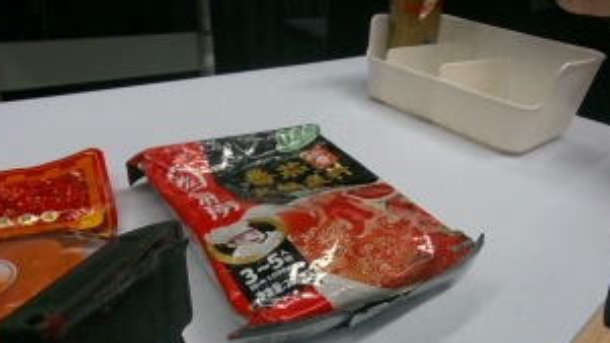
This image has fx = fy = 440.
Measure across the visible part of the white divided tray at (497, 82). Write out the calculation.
Real size ≈ 22.9 cm
Edges: (369, 57), (576, 107)
Size in the image = √((576 − 369)² + (107 − 57)²) = 213 px
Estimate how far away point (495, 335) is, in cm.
23.4
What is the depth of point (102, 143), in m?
0.372
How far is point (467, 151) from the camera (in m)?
0.440
